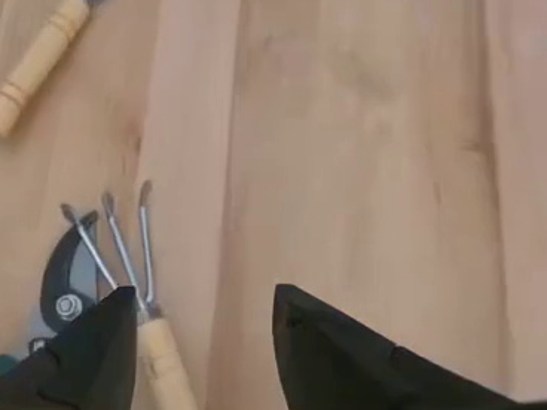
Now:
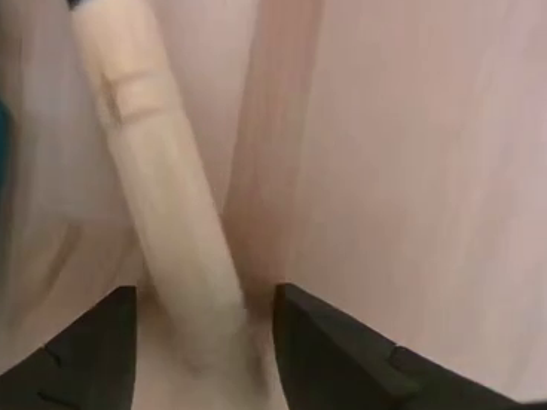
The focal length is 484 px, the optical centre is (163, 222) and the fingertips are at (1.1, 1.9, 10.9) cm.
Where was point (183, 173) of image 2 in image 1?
[184, 398]
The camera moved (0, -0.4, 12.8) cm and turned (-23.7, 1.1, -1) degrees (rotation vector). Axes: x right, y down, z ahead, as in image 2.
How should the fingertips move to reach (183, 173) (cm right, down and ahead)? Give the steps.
Match in image 1: (184, 398)
Lens distortion: small, but the parallax is too slight for a reliable depth
Depth by eye ≈ 9.3 cm
Right of the camera = (x - centre x) × depth / focal length = (183 - 163) × 9.3 / 484 = 0.4 cm
Down from the camera = (y - centre y) × depth / focal length = (173 - 222) × 9.3 / 484 = -0.9 cm
Offset = (right, down, depth) - fingertips = (0.4, -0.9, 9.3) - (1.1, 1.9, 10.9) = (-0.7, -2.8, -1.6) cm
Between the fingers? no
